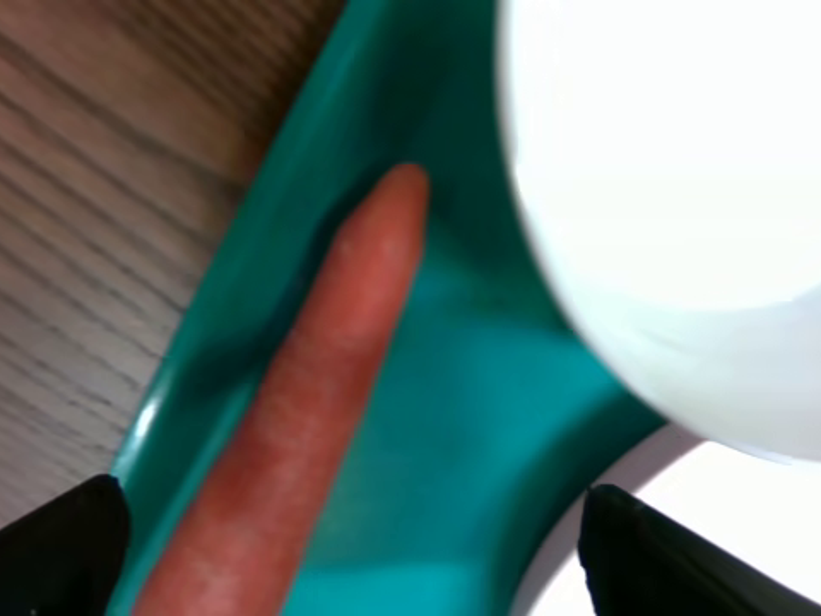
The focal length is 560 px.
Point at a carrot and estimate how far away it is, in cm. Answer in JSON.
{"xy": [226, 567], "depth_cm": 11.2}
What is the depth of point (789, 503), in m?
0.132
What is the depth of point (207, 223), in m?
0.117
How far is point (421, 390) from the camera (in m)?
0.127
